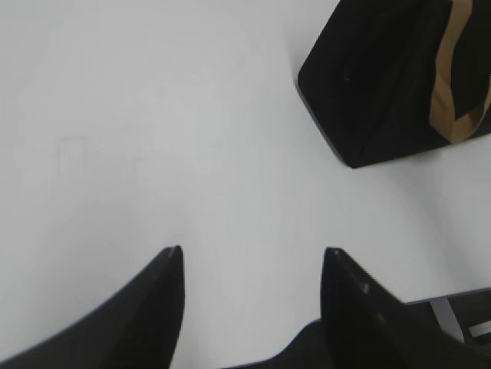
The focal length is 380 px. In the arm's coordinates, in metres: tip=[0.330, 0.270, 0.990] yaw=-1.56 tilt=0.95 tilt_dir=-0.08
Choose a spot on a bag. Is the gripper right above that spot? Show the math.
Bag: pixel (391, 85)
Where the gripper would land: (215, 364)
Gap right in the picture ≈ 0.129 m
Gap up in the picture ≈ 0.199 m
Picture right, in the arm's axes = (cos(yaw), sin(yaw)) = (cos(-1.56), sin(-1.56)) = (0.011, -1.000)
Picture up, in the arm's axes = (-sin(yaw), cos(yaw)) = (1.000, 0.011)
Move = gap right × picture right + gap up × picture up = 0.129 × (0.011, -1.000) + 0.199 × (1.000, 0.011) = (0.200, -0.127) m
New position = tip + move = (0.330, 0.270) + (0.200, -0.127) = (0.530, 0.143) m
Length of the move = √(0.200² + (-0.127)²) = 0.237 m
Lined up (within 0.02 m)? 0.237 ≥ 0.02, so no
